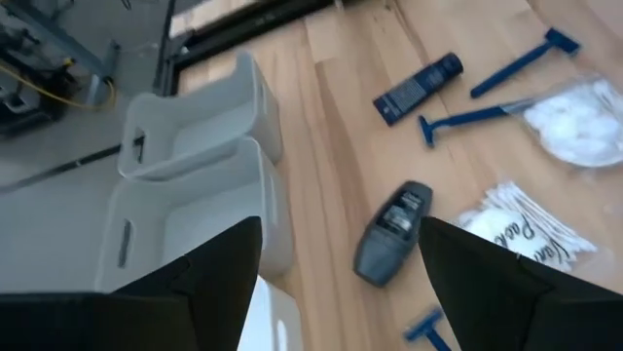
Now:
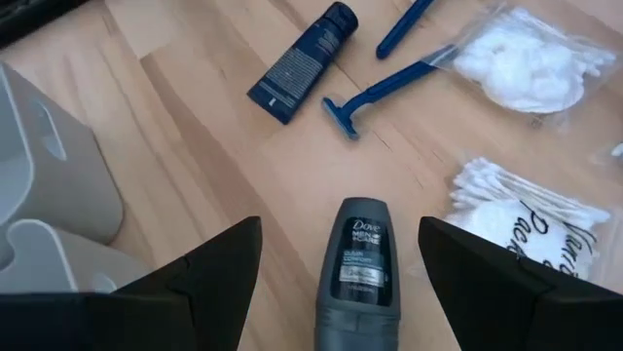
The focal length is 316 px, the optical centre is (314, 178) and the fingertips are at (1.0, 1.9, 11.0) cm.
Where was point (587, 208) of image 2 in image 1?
[579, 238]
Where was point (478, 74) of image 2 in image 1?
[536, 125]
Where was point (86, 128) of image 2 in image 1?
[275, 100]
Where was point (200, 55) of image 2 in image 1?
[352, 68]
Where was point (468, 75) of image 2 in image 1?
[529, 124]
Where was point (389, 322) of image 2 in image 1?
[404, 249]
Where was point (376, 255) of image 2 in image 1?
[411, 214]
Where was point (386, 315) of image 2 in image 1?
[404, 245]
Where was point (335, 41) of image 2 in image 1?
[441, 78]
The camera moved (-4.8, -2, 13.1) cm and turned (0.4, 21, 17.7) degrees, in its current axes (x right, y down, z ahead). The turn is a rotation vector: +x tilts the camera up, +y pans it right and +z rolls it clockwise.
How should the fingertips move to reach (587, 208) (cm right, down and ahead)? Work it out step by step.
Same point in image 1: (579, 238)
Lens distortion: small
Corrected for the turn = (579, 238) rotated by (-0.4, -21, -17.7) degrees = (428, 177)
Shift in x = 428 - 587 = -159 px
Pixels from centre = 428 - 314 = 114 px
Depth = (focal length * move right - pixels from centre * move ahead) / shift = (316 * (-4.8) - 114 * 13.1) / (-159) = (-1516.8 - 1493.4) / (-159) = -3010.2 / (-159) = 18.9 cm
Right of the camera: about 16.6 cm
Down from the camera: about 1.8 cm
From the fingertips = (right, down, depth) - fingertips = (16.6, 1.8, 18.9) - (1.0, 1.9, 11.0) = (15.6, -0.1, 7.9) cm
Between the fingers? no
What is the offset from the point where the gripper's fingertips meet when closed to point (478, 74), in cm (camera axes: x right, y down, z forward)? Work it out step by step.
Same point in image 1: (536, 125)
Lens distortion: small
Corrected for the turn = (536, 125) rotated by (-0.4, -21, -17.7) degrees = (374, 96)
Shift in x = 374 - 478 = -104 px
Pixels from centre = 374 - 314 = 60 px
Depth = (focal length * move right - pixels from centre * move ahead) / shift = (316 * (-4.8) - 60 * 13.1) / (-104) = (-1516.8 - 786) / (-104) = -2302.8 / (-104) = 22.1 cm
Right of the camera: about 11.6 cm
Down from the camera: about -7.4 cm
From the fingertips = (right, down, depth) - fingertips = (11.6, -7.4, 22.1) - (1.0, 1.9, 11.0) = (10.6, -9.3, 11.1) cm
Between the fingers? no
